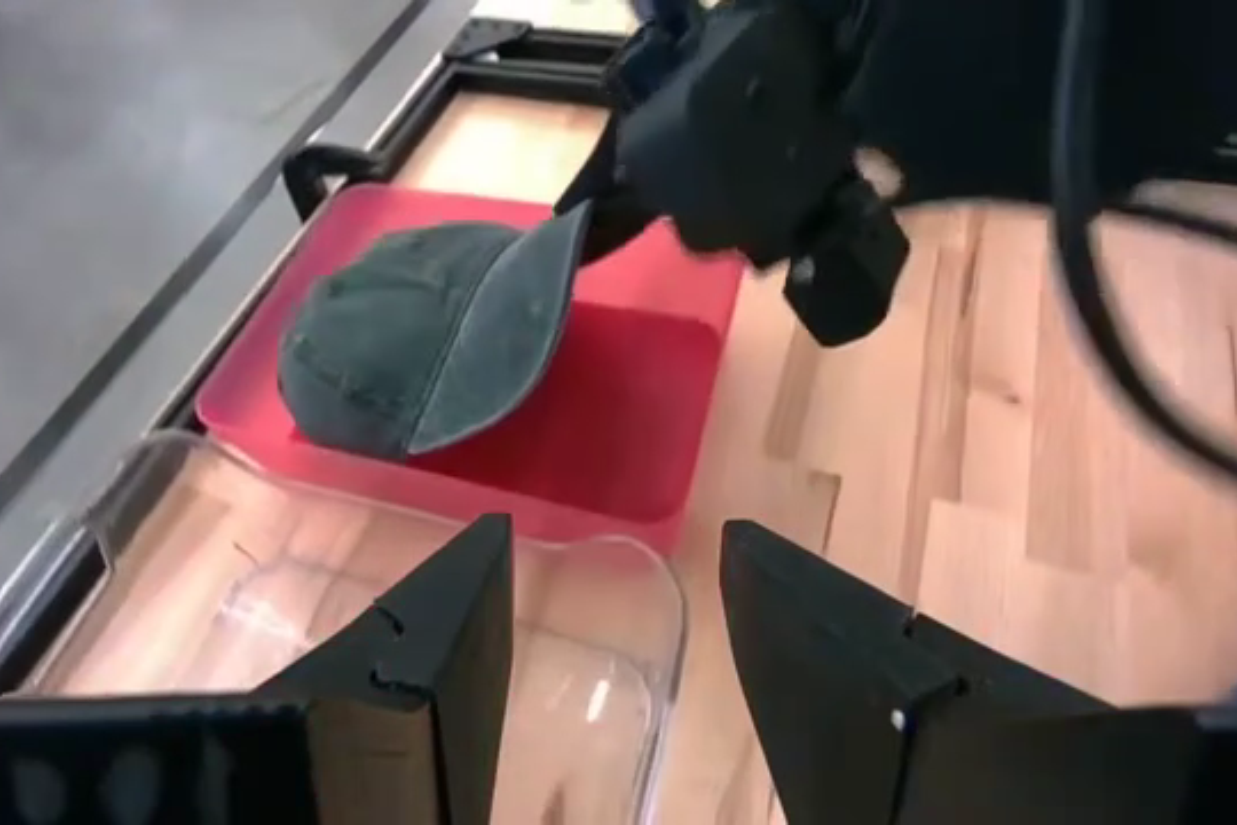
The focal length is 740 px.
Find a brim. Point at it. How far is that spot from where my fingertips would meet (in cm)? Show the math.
Where the fingertips would meet: at (627, 549), depth ≈ 11.0 cm
Brim: at (509, 333), depth ≈ 30.3 cm
Ahead = object depth − fingertip depth = 30.3 − 11.0 = 19.3 cm
Right of the fingertips ≈ -3.0 cm
Down from the fingertips ≈ -5.4 cm
Distance = √(ahead² + right² + down²) = √(19.3² + (-3.0)² + (-5.4)²) = 20.3 cm
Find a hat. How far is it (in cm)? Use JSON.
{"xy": [422, 335], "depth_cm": 33.6}
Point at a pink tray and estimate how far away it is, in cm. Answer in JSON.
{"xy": [580, 466], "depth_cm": 38.0}
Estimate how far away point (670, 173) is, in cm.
20.0
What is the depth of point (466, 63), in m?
0.612
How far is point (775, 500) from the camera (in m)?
0.380
